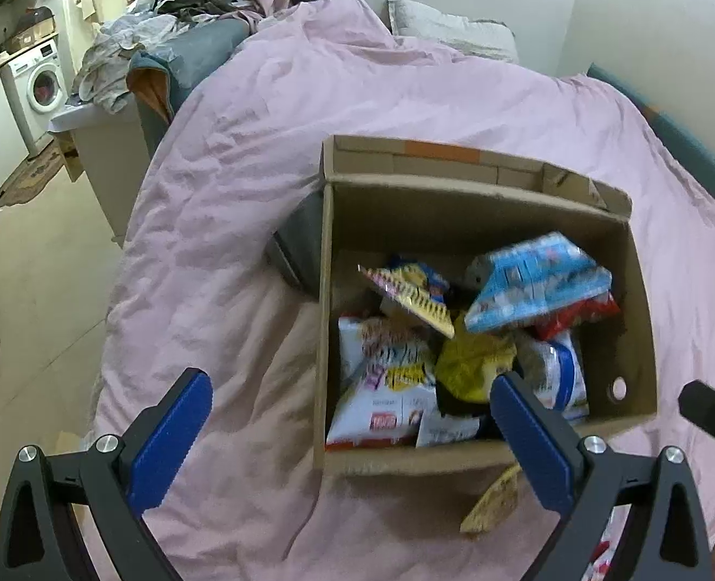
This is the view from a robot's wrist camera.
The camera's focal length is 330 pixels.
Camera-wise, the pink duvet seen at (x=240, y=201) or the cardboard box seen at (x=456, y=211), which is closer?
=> cardboard box
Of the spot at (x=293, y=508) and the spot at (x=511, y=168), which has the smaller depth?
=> spot at (x=293, y=508)
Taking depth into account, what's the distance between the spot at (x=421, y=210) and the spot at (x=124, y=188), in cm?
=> 78.9
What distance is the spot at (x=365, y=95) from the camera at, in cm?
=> 62.1
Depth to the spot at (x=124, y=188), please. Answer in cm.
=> 66.6
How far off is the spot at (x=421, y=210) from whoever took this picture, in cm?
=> 24.3
